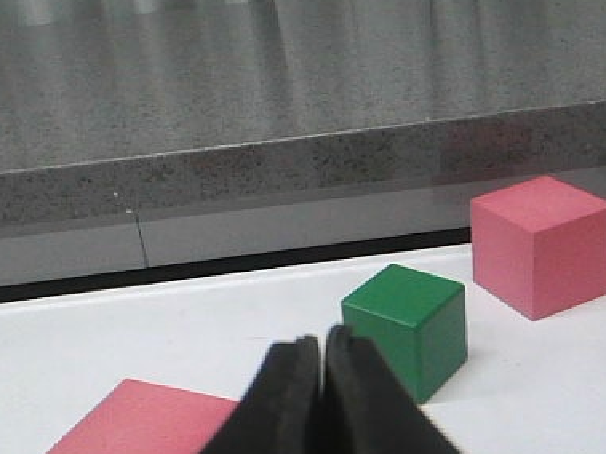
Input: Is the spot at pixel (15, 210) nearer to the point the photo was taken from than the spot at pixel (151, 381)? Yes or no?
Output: no
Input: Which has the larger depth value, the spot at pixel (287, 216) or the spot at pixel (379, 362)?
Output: the spot at pixel (287, 216)
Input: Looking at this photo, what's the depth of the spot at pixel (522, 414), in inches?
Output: about 16 inches
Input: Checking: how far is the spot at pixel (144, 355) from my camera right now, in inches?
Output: about 19 inches
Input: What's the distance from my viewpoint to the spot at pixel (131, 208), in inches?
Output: about 21 inches
